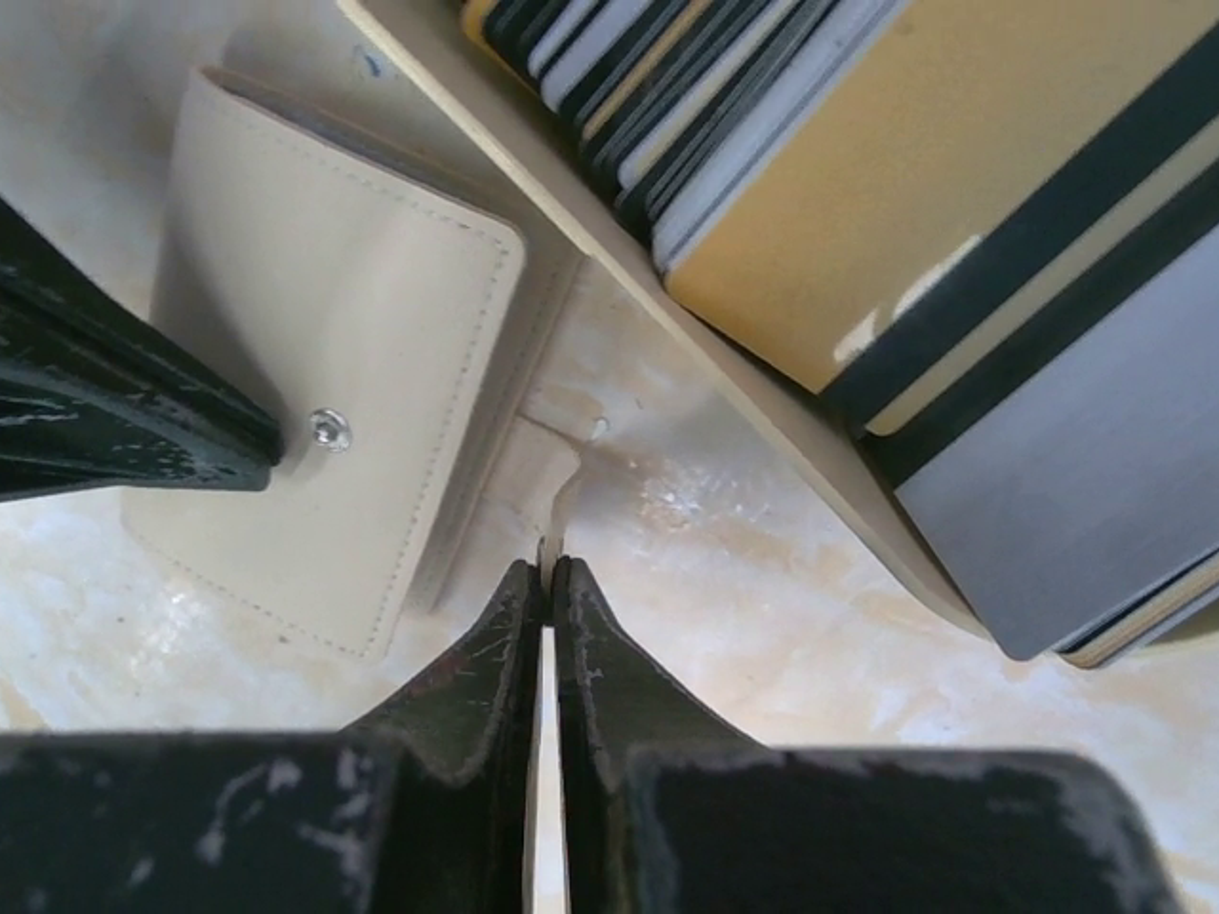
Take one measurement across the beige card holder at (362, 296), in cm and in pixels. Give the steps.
Physical size ≈ 7.5 cm
Edge pixels: (152, 308), (495, 450)
Size in pixels = √((495 − 152)² + (450 − 308)²) = 371 px
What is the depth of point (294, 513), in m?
0.170
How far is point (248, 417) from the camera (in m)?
0.153
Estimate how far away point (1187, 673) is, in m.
0.171
